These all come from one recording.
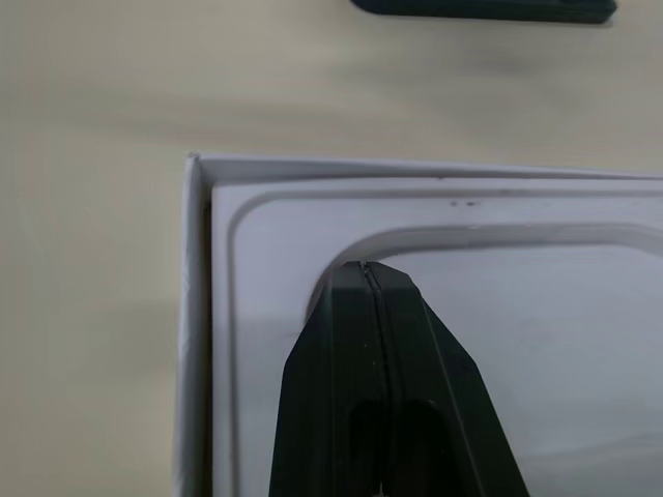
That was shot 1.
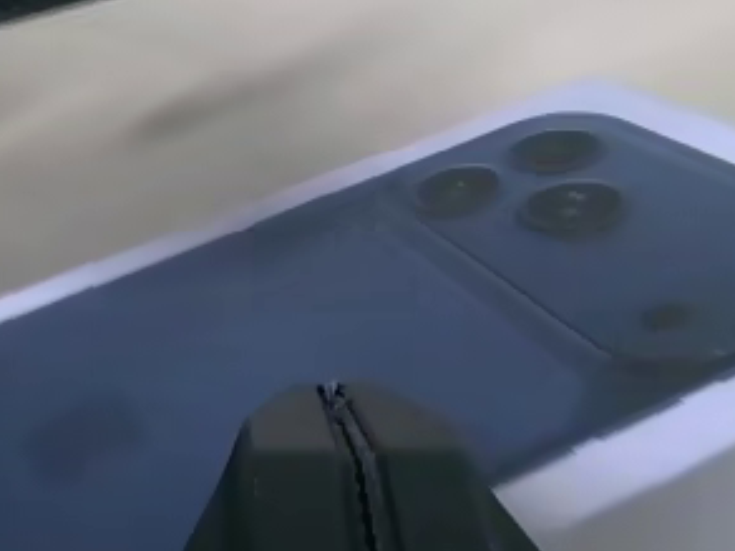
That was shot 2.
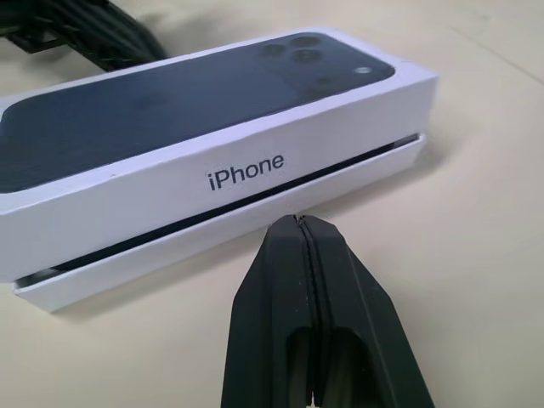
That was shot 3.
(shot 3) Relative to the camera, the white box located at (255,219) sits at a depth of thirteen centimetres.
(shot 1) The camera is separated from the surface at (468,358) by six centimetres.
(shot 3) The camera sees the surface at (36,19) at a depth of eighteen centimetres.
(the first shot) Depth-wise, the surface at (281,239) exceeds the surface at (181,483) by three centimetres.
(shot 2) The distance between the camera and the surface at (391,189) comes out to fifteen centimetres.
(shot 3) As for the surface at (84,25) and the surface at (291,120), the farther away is the surface at (84,25).
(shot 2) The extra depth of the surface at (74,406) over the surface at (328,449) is four centimetres.
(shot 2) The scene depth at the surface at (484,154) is fifteen centimetres.
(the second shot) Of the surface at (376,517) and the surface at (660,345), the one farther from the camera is the surface at (660,345).
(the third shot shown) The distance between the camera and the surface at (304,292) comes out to six centimetres.
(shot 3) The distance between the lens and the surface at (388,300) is seven centimetres.
